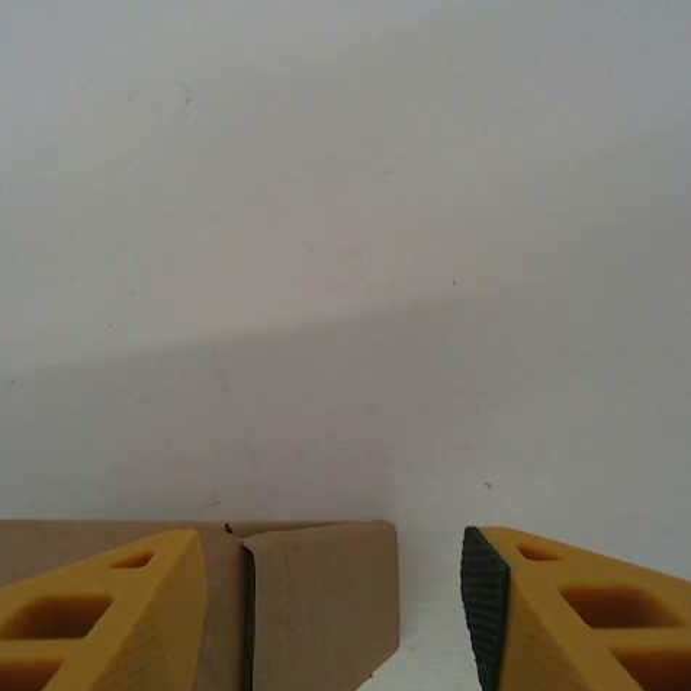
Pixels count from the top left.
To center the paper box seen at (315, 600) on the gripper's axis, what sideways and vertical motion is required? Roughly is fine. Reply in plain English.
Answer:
The sideways and vertical offset from the gripper's axis to the paper box seen at (315, 600) is 1 cm to the left and 4 cm down.
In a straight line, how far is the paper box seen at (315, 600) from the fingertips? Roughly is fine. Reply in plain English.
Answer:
From the end effector fingertips to the paper box seen at (315, 600) it is 4 cm.
